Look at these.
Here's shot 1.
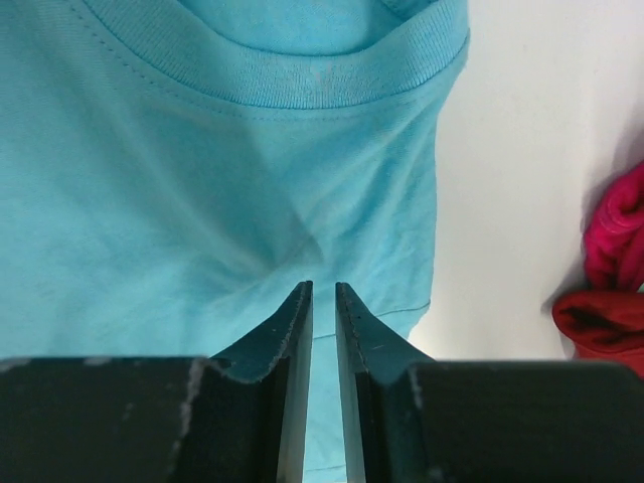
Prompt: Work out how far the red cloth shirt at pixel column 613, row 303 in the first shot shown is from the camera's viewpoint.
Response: Around 20.8 centimetres.

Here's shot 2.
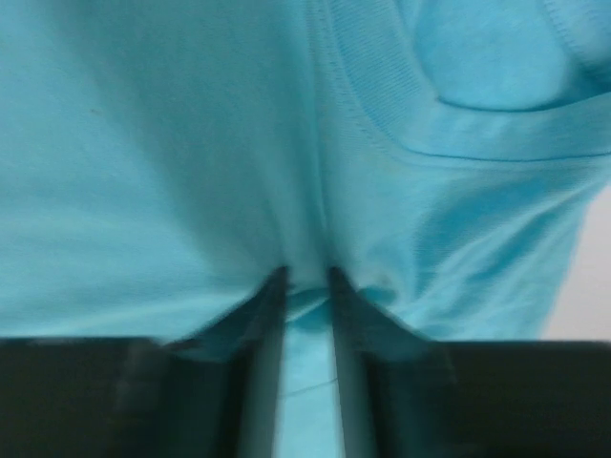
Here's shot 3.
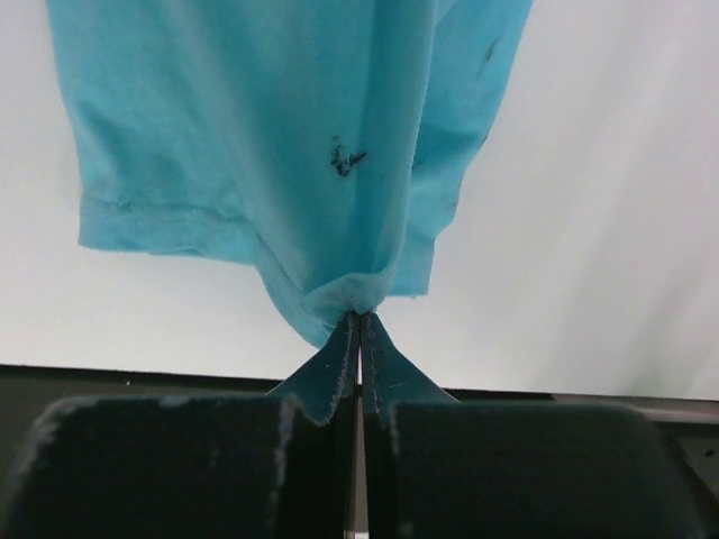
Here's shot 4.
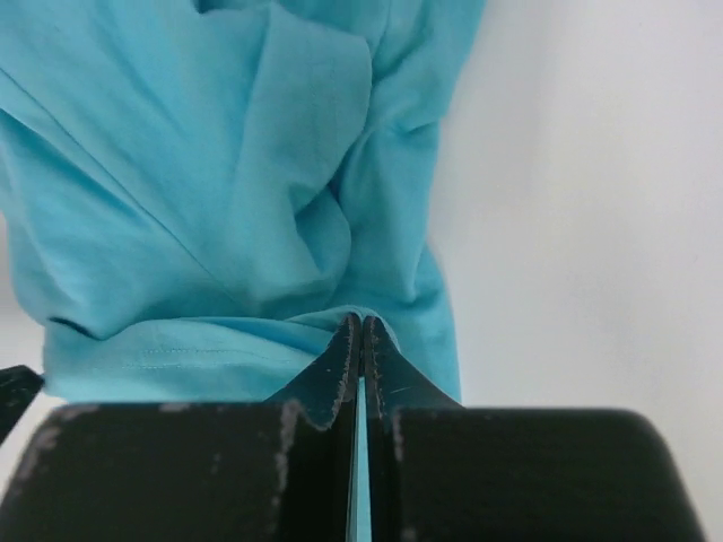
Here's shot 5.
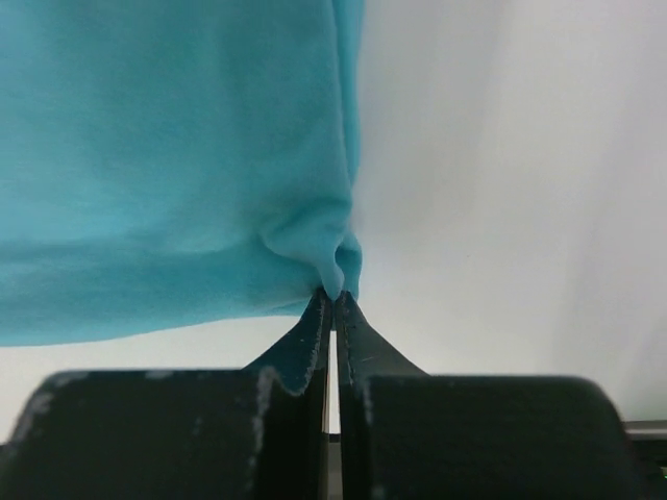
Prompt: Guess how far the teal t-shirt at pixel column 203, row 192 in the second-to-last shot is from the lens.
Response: Around 18.1 centimetres.

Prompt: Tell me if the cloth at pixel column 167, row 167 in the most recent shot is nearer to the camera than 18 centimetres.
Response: Yep.

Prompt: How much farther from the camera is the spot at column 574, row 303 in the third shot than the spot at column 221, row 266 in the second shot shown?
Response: 7.5 centimetres.

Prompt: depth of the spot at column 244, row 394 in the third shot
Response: Around 22.3 centimetres.

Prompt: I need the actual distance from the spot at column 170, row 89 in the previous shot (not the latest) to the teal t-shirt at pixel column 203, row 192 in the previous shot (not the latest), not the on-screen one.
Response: Around 4.0 centimetres.

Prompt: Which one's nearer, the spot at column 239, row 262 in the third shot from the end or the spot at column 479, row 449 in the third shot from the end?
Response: The spot at column 479, row 449 in the third shot from the end.

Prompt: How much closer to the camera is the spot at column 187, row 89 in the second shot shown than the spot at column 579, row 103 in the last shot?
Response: 3.0 centimetres.

